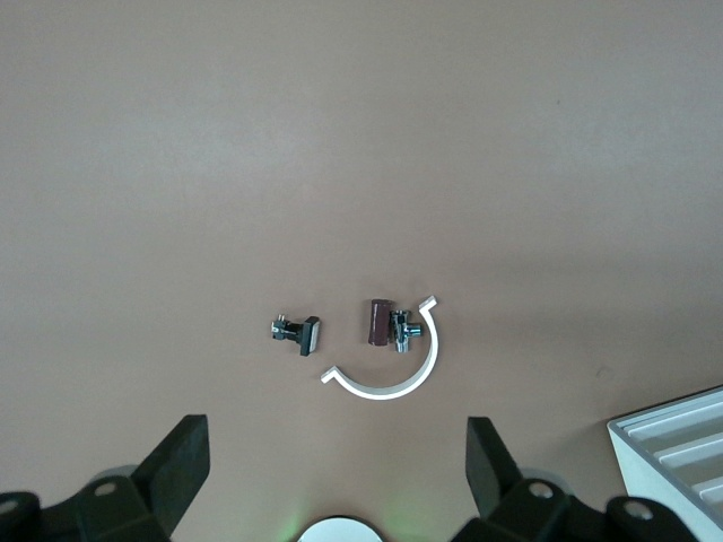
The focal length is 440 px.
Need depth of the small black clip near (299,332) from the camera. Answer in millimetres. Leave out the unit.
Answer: 610
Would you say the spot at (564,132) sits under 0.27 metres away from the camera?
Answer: no
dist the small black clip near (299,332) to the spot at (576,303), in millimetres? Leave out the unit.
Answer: 392
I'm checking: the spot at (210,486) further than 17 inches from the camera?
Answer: yes
